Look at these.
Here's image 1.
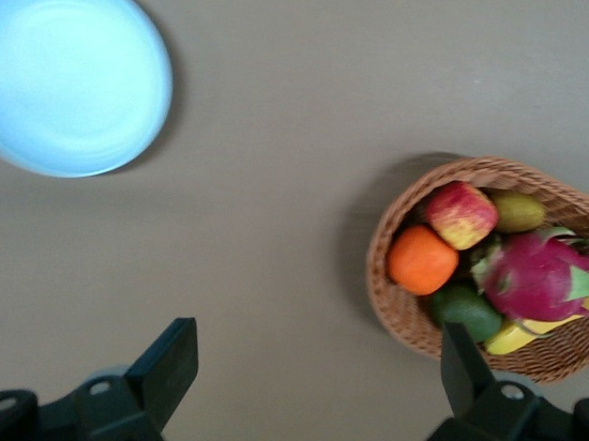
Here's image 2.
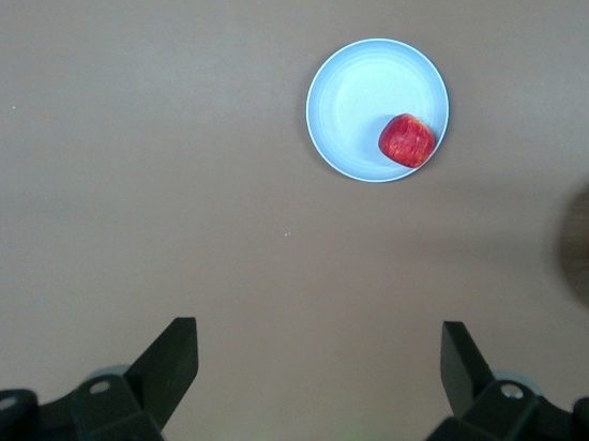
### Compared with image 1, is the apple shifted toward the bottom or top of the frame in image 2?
Top.

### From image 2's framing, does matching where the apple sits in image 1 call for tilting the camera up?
Yes.

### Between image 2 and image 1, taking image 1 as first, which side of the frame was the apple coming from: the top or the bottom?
The bottom.

